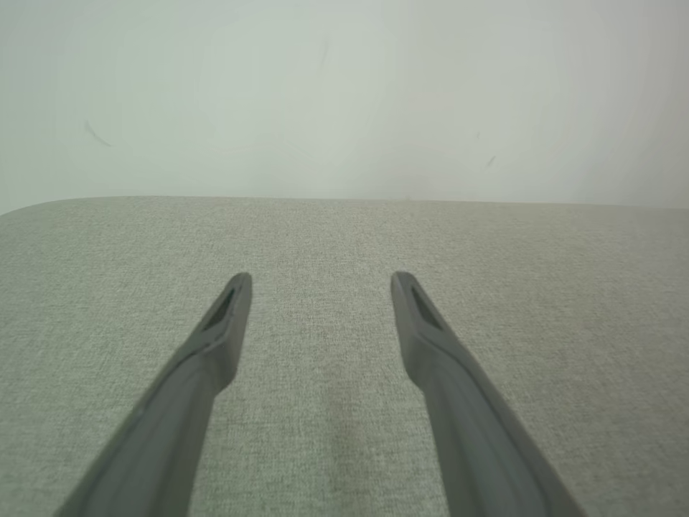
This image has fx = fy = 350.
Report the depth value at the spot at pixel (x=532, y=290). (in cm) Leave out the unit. 24
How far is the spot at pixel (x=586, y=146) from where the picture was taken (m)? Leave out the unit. 0.54
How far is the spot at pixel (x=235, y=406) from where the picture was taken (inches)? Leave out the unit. 6
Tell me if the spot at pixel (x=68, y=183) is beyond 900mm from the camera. no
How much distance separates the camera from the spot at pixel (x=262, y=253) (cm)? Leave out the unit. 25
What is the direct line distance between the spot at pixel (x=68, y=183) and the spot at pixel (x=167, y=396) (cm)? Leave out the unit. 55
